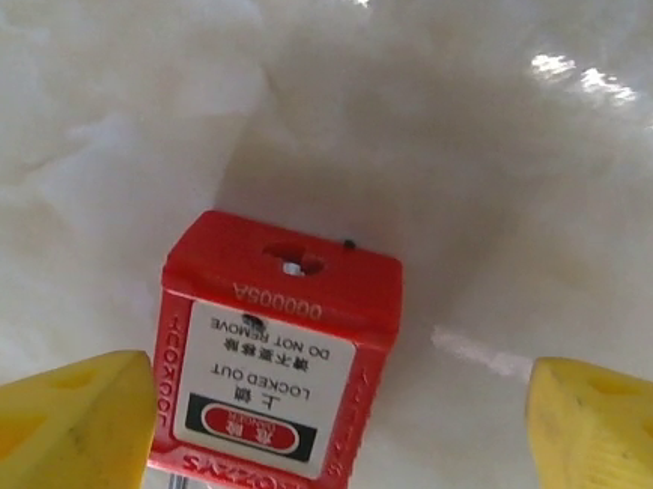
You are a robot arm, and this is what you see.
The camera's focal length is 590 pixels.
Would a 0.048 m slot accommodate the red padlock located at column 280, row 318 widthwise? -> yep
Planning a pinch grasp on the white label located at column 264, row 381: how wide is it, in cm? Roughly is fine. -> That'd be about 3 cm.
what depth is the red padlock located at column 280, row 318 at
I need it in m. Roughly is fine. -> It's about 0.09 m away.
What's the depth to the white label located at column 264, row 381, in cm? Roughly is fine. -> Depth: 10 cm.
